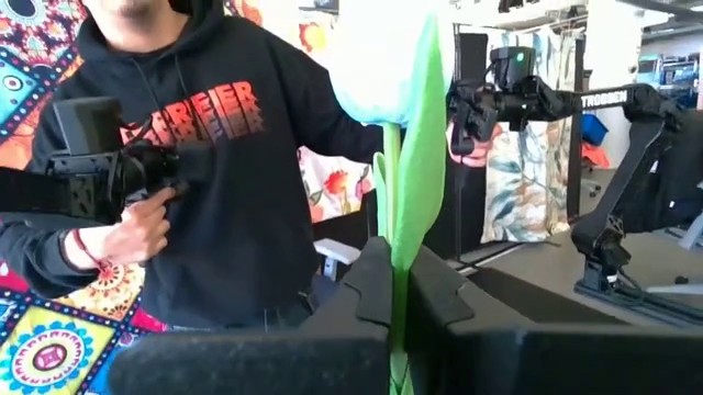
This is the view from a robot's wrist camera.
Prompt: how far apart the black hoodie seen at 221,165 and the white tulip seen at 385,59
Report lengths in mm. Roughly is fine.
Response: 583 millimetres

Prompt: What is the depth separation between the white tulip seen at 385,59 and the black hoodie seen at 221,165, the farther of the two? Report lengths in mm. Roughly is fine.
Response: 535 millimetres

Prompt: i need the depth for pixel 522,251
Report lengths in mm. Roughly is fine.
Response: 2975 millimetres

Prompt: need distance pixel 473,280 to pixel 49,68
Report lengths in mm. Roughly is fine.
Response: 2567 millimetres

Prompt: Verify: pixel 566,169 has smaller depth from the camera than pixel 76,211.
Response: no

Prompt: Any idea how far pixel 522,251 is from pixel 566,169? Report lengths in mm. Roughly is fine.
Response: 1008 millimetres

Prompt: Which is closer: pixel 49,68, pixel 473,280?
Response: pixel 49,68

Prompt: Could you tell me how far apart pixel 97,54 and pixel 129,324 really are? Report lengths in mm. Roughly is fine.
Response: 1127 millimetres

